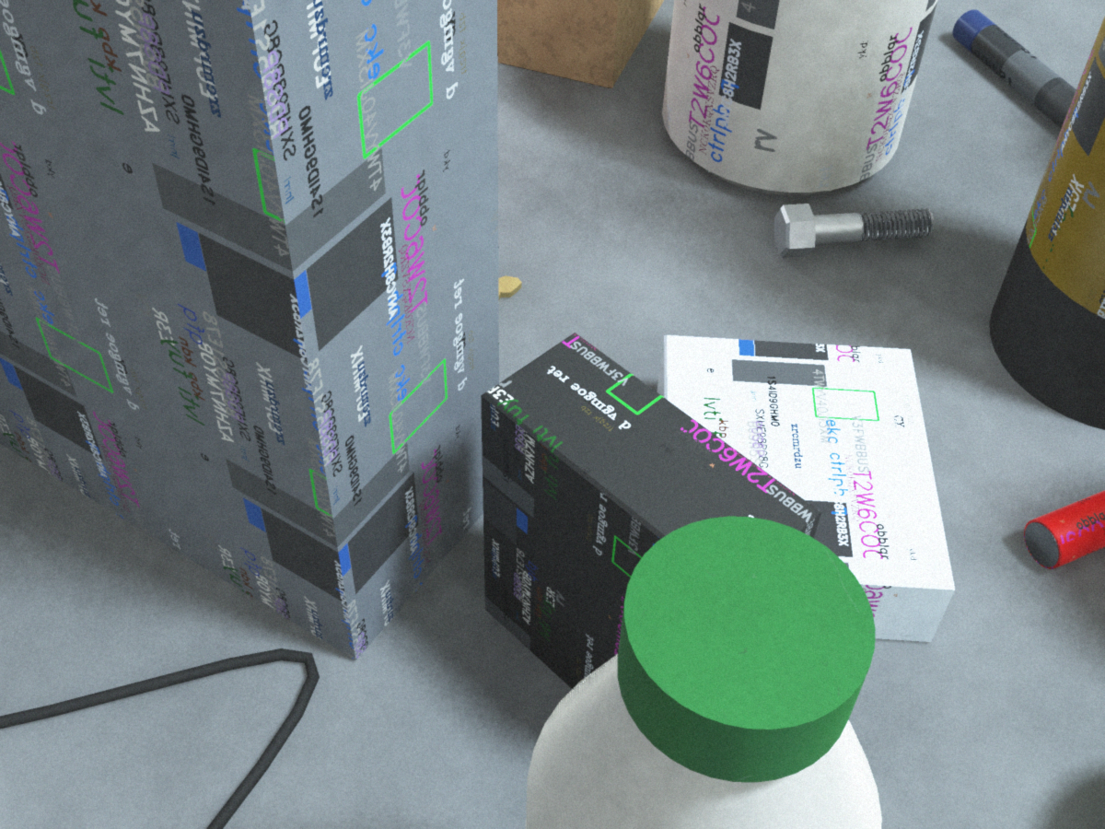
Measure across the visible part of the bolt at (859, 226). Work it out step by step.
Real size ≈ 5.5 cm
Edges: (775, 231), (933, 222)
Size in pixels = √((933 − 775)² + (231 − 222)²) = 158 px
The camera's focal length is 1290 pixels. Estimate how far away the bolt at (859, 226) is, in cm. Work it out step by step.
Depth = focal length × real size ÷ size in pixels = 1290 × 5.5 ÷ 158 = 44.9 cm
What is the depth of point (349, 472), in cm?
28.1
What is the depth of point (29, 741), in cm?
31.1
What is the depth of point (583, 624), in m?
0.300
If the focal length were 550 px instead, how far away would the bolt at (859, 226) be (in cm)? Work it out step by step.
Depth = focal length × real size ÷ size in pixels = 550 × 5.5 ÷ 158 = 19.1 cm
